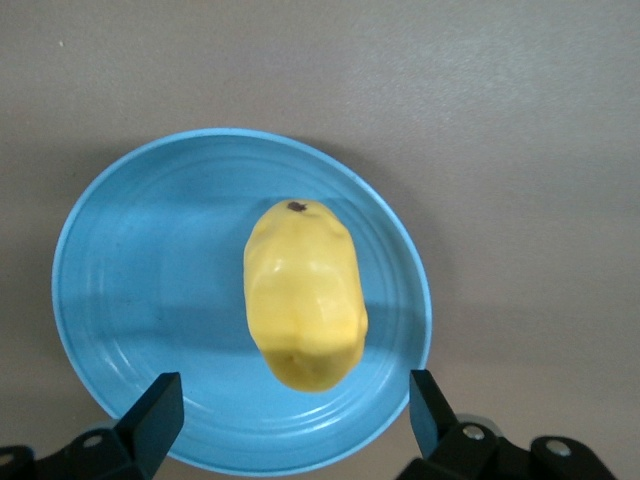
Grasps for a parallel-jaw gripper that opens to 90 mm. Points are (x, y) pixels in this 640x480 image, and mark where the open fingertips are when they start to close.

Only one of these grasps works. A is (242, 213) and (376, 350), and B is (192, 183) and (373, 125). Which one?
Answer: A

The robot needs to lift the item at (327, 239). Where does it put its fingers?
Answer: [[239, 298], [387, 279]]

